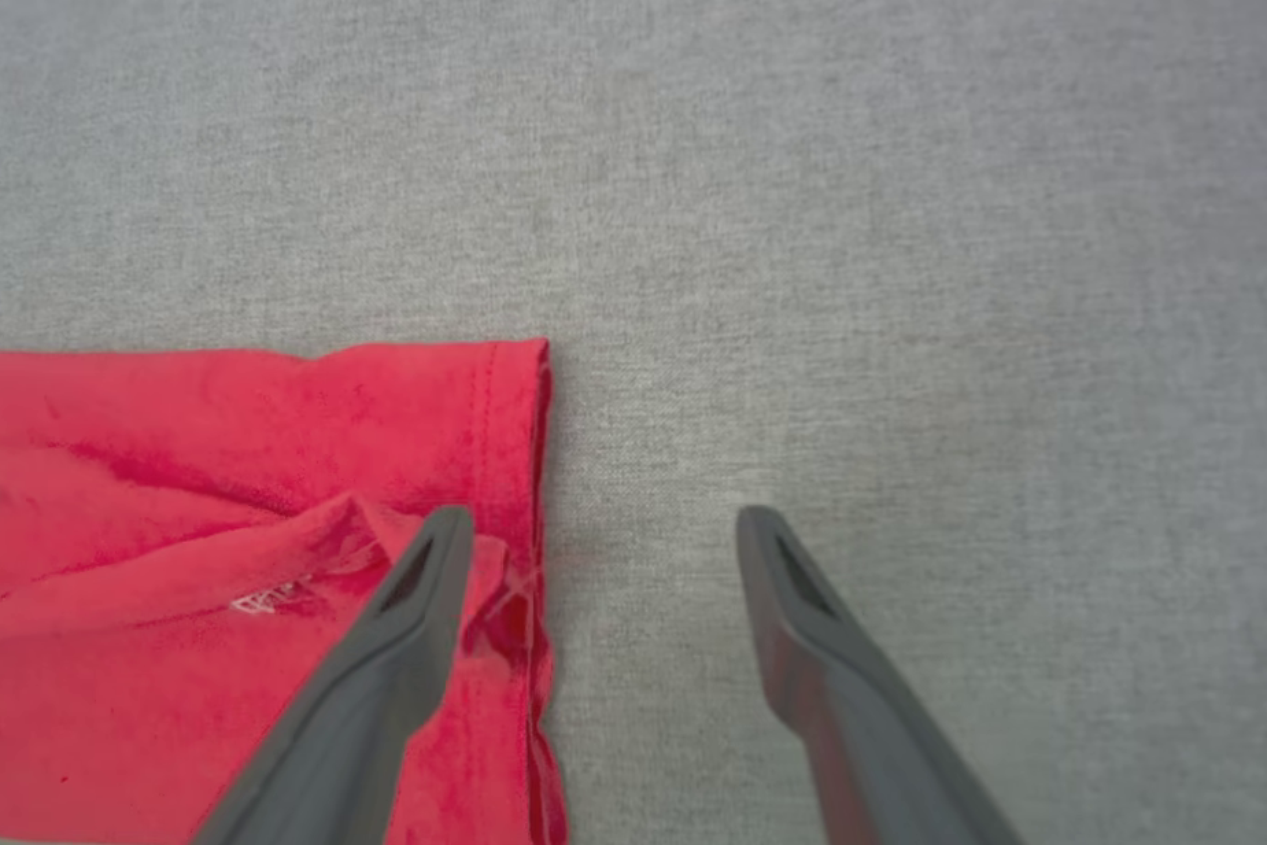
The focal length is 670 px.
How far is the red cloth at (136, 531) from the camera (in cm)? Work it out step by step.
Physical size ≈ 13.0 cm
Endpoints: (133, 354), (144, 844)
Size in pixels = √((144 - 133)² + (844 - 354)²) = 490 px
Distance = focal length · physical size / size in pixels = 670 · 13.0 / 490 = 17.8 cm
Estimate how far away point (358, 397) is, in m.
0.161
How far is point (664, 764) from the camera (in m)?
0.156
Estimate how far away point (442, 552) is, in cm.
9.4
